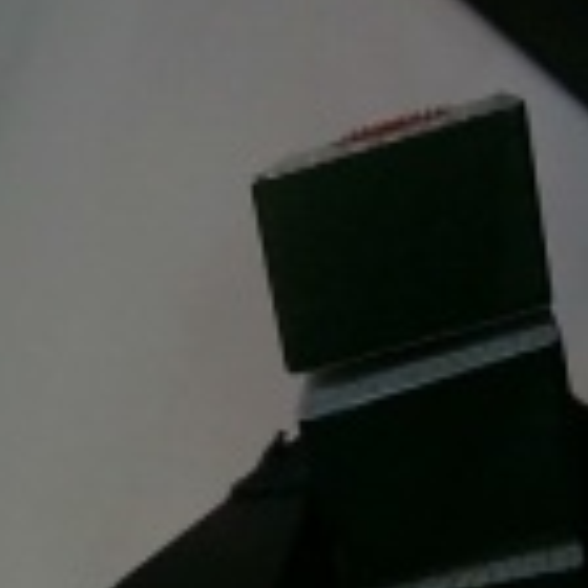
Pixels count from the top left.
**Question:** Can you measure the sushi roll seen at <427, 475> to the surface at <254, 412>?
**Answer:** 0.17m.

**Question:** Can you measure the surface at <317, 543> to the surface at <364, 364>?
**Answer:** 0.02m.

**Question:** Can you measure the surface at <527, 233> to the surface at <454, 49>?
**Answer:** 0.15m.

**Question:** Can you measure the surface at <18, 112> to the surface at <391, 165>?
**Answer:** 0.23m.

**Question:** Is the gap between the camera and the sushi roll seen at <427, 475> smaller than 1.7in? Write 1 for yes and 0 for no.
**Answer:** 0

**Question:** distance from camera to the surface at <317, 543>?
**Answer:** 0.11m.

